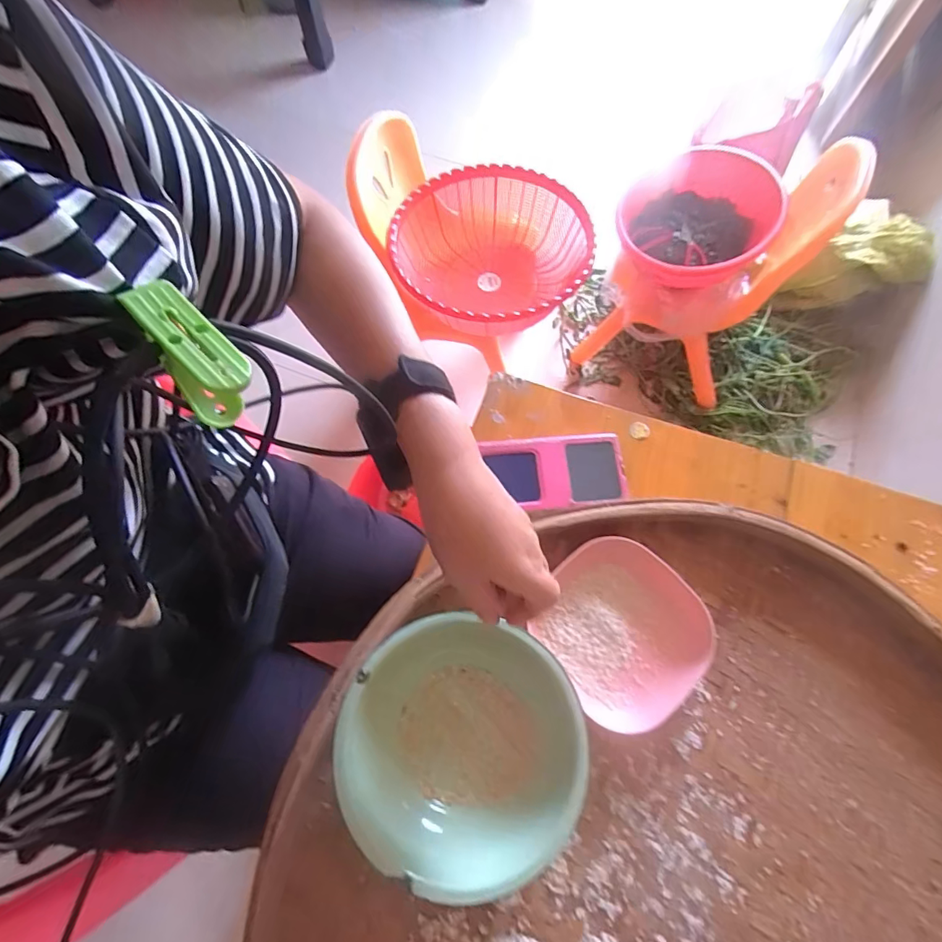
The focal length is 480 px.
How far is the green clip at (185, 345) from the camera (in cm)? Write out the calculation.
Opposite edges: (140, 285), (233, 426)
Real size ≈ 6.3 cm
Apparent size = √((233 − 140)² + (426 − 285)²) = 169 px
Distance = focal length × real size ÷ apparent size = 480 × 6.3 ÷ 169 = 17.9 cm
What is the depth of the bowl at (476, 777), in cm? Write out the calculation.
Opposite edges: (460, 612), (460, 906)
Real size ≈ 23.9 cm
Apparent size = 906 − 612 = 294 px
Distance = focal length × real size ÷ apparent size = 480 × 23.9 ÷ 294 = 39.0 cm
